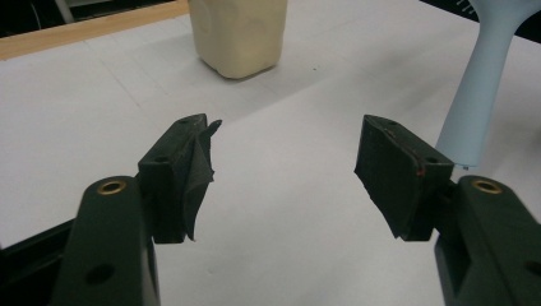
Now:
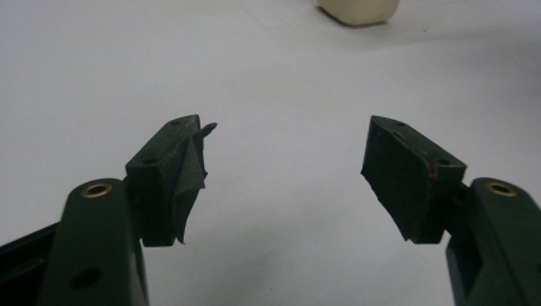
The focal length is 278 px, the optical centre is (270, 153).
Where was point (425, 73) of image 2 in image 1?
[310, 131]
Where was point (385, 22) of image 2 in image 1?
[275, 64]
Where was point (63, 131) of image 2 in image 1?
out of view
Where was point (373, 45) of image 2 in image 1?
[257, 102]
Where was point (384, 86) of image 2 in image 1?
[263, 162]
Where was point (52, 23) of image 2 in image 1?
out of view
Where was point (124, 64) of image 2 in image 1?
out of view
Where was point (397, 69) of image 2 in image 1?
[280, 133]
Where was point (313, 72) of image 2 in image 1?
hidden
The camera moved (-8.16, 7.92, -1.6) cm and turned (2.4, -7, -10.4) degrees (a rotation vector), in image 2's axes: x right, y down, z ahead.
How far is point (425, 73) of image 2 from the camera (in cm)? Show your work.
Same point in image 1: (310, 131)
Lens distortion: small
Corrected for the turn = (310, 131) rotated by (-2.4, 7, 10.4) degrees = (348, 153)
Shift in y = 153 - 73 = 80 px
Pixels from centre = 153 - 153 = 0 px
Depth = (focal length * move down - pixels from centre * move ahead) / shift = (278 * 7.92 - 0 * (-1.6)) / 80 = (2201.76 - 0) / 80 = 2201.76 / 80 = 27.5 cm
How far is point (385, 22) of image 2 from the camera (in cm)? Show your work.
Same point in image 1: (275, 64)
Lens distortion: small
Corrected for the turn = (275, 64) rotated by (-2.4, 7, 10.4) degrees = (324, 81)
Shift in x = 324 - 385 = -61 px
Pixels from centre = 324 - 270 = 54 px
Depth = (focal length * move right - pixels from centre * move ahead) / shift = (278 * (-8.16) - 54 * (-1.6)) / (-61) = (-2268.48 - (-86.4)) / (-61) = -2182.08 / (-61) = 35.8 cm
